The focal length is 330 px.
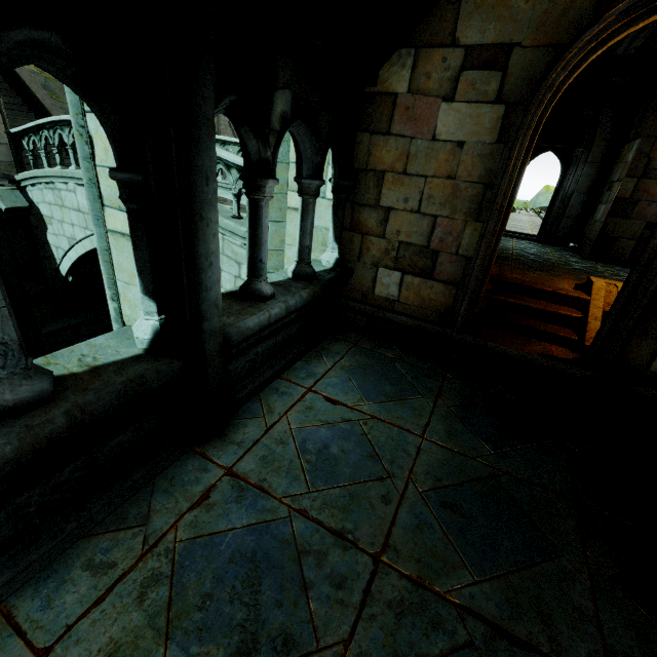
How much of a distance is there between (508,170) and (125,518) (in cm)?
510

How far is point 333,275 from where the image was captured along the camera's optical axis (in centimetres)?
480

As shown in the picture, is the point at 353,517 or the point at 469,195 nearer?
the point at 353,517

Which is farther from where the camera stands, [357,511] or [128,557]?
[357,511]

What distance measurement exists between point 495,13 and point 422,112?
1103mm

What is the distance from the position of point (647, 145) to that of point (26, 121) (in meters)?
19.1

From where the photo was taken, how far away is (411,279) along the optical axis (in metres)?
5.06

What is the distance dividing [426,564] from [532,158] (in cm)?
1118

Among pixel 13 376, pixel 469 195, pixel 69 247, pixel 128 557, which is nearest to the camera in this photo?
pixel 13 376

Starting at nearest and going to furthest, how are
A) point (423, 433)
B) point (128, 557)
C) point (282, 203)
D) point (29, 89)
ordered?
point (128, 557) → point (423, 433) → point (282, 203) → point (29, 89)

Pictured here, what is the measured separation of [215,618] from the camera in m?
1.91

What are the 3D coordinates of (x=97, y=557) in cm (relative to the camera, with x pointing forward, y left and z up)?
(211, 149, -147)

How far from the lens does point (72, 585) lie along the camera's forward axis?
6.46 ft

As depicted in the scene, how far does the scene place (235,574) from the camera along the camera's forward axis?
2115 mm

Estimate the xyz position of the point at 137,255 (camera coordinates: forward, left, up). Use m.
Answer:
(2.33, 1.36, 0.52)

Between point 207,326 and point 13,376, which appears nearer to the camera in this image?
point 13,376

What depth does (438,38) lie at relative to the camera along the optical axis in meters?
3.88

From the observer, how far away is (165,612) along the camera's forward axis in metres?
1.91

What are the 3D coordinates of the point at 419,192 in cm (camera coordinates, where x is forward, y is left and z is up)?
(457, -126, 189)

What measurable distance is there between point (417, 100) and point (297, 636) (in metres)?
5.39

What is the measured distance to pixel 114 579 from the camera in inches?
79.4

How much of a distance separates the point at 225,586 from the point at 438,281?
4301 mm

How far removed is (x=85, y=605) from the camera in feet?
6.21
